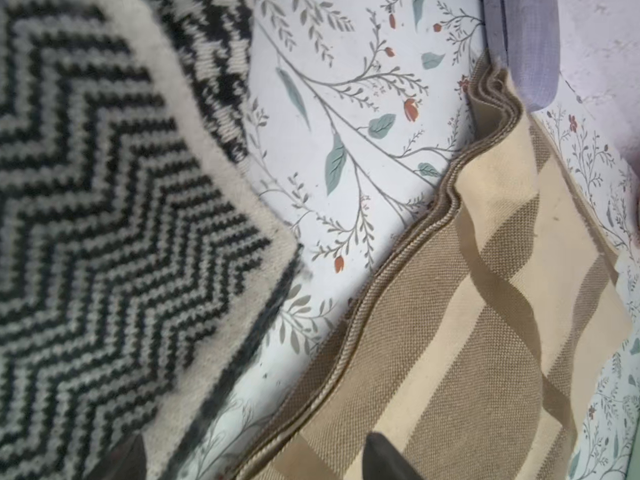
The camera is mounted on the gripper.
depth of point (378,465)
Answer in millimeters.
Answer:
84mm
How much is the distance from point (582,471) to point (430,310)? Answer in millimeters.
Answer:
246mm
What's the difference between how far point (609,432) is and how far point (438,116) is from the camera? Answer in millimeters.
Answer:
98mm
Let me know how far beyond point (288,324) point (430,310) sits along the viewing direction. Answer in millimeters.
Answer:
59mm
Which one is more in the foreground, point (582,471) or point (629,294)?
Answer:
point (582,471)
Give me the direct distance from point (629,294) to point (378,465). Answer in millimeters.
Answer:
466mm
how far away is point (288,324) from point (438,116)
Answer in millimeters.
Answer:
194mm
